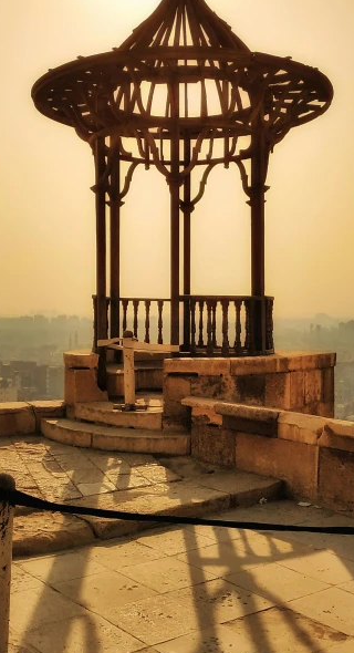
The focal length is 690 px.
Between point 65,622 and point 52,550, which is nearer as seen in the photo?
point 65,622

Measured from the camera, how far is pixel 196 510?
19.7 feet

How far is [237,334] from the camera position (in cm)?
1042

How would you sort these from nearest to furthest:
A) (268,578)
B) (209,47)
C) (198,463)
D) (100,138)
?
(268,578) < (198,463) < (209,47) < (100,138)

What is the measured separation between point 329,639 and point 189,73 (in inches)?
329

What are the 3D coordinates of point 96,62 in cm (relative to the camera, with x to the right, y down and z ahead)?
(-110, -361, 921)

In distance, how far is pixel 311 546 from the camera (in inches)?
206

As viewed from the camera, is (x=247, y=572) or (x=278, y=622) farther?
(x=247, y=572)

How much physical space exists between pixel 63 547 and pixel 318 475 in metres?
2.39

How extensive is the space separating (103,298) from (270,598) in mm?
7256

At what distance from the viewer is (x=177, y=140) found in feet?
32.4

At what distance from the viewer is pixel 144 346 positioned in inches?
357

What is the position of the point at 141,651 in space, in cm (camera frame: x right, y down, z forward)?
(-18, 162, 355)

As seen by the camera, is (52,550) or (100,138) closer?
(52,550)

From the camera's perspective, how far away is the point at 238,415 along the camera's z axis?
718cm

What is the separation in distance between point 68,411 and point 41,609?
5.51 metres

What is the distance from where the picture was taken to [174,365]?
330 inches

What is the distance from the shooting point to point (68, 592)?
4332mm

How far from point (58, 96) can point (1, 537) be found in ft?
28.2

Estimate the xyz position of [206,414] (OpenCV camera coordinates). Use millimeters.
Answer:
(329, 978, 7782)

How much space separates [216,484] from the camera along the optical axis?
6.71 m

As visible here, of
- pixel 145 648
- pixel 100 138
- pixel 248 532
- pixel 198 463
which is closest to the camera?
pixel 145 648

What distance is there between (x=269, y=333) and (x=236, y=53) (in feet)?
13.9
